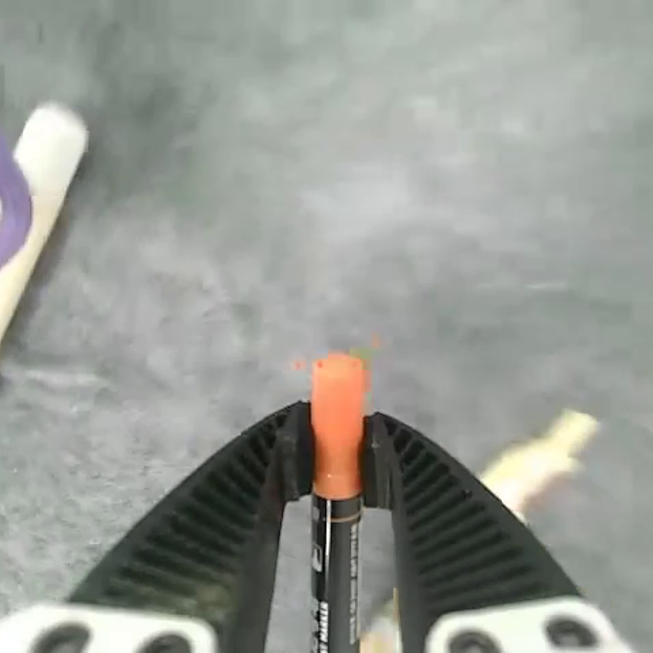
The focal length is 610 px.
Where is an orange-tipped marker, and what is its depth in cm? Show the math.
Pixel: (338, 393)
Edge pixels: (312, 503), (361, 503)
Size in pixels = 361 - 312 = 49 px
Actual size ≈ 1.0 cm
Depth = focal length · actual size / size in pixels = 610 · 1.0 / 49 = 12.4 cm
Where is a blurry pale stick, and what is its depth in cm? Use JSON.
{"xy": [542, 459], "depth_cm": 16.1}
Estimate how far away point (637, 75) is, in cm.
14.1
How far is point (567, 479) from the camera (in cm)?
16.3
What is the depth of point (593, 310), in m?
0.15
